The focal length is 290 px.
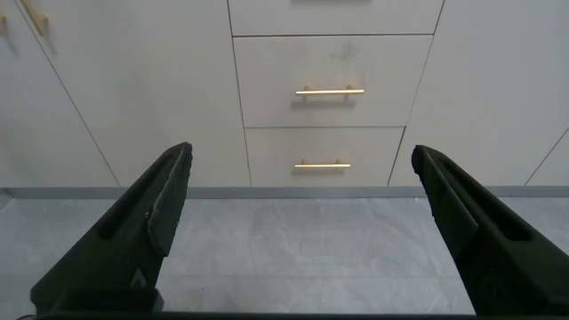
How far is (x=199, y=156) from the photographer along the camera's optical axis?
32.20 inches

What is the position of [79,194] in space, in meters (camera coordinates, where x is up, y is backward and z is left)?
(-0.116, -0.950, 0.668)

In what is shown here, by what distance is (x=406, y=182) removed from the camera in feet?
2.908

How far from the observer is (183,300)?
705mm

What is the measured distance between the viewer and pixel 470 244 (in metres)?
0.086

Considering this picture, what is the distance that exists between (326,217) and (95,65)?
0.702m

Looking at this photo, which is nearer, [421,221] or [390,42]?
[390,42]

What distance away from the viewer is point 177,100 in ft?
2.281

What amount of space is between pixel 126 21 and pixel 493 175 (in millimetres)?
1034

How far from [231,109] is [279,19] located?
9.51 inches

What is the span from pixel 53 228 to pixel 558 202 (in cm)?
154.0

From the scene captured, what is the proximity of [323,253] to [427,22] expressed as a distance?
590 mm

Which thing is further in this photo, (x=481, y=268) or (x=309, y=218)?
(x=309, y=218)

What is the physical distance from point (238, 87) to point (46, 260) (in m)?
0.725

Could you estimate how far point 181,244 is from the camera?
0.829m

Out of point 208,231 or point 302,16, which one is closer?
point 302,16

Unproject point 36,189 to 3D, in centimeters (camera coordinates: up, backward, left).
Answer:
(-10.2, -95.9, 82.0)

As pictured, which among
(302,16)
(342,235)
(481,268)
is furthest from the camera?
(342,235)

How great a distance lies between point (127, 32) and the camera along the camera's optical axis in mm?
585

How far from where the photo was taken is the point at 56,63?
0.636m

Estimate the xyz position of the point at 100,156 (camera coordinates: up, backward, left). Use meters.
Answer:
(0.009, -0.831, 0.525)

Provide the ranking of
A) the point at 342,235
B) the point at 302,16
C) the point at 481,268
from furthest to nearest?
the point at 342,235 → the point at 302,16 → the point at 481,268

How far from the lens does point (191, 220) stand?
34.76 inches
